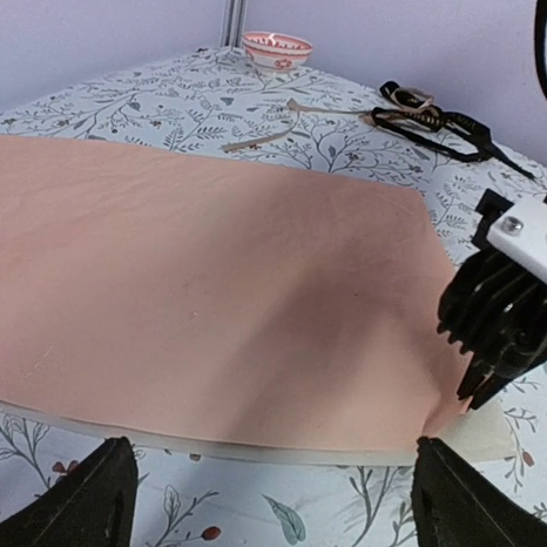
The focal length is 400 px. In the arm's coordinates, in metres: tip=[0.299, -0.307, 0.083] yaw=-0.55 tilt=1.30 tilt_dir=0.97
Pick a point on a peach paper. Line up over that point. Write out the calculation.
Peach paper: at (117, 285)
Spot straight below the gripper: (243, 520)
Gap right in the picture ~ -0.084 m
Gap up in the picture ~ 0.127 m
Picture right, in the arm's axes = (cos(yaw), sin(yaw)) = (cos(-0.55), sin(-0.55)) = (0.853, -0.523)
Picture up, in the arm's axes = (-sin(yaw), cos(yaw)) = (0.523, 0.853)
Move = gap right * picture right + gap up * picture up = -0.084 * (0.853, -0.523) + 0.127 * (0.523, 0.853) = (-0.005, 0.152) m
Goal = tip + move = (0.299, -0.307) + (-0.005, 0.152) = (0.294, -0.155) m
Length of the move = sqrt((-0.005)**2 + 0.152**2) = 0.152 m
Lined up to begin with (within 0.02 m)? 0.152 >= 0.02, so no
